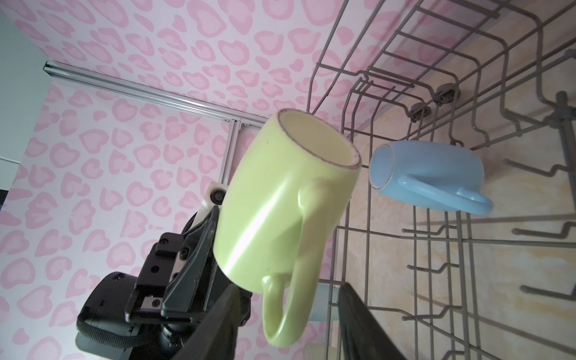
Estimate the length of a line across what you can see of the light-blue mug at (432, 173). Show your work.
Real size: about 7.5 cm
Endpoints: (428, 207), (437, 143)
Apparent size = sqrt((437 - 428)^2 + (207 - 143)^2) = 65 px
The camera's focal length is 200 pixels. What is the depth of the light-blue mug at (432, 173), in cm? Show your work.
Distance = focal length * real size / apparent size = 200 * 7.5 / 65 = 23.1 cm
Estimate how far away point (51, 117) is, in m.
0.593
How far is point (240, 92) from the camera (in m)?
0.605
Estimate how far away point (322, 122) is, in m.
0.130
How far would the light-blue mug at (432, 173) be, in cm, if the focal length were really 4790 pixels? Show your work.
Distance = focal length * real size / apparent size = 4790 * 7.5 / 65 = 552.7 cm
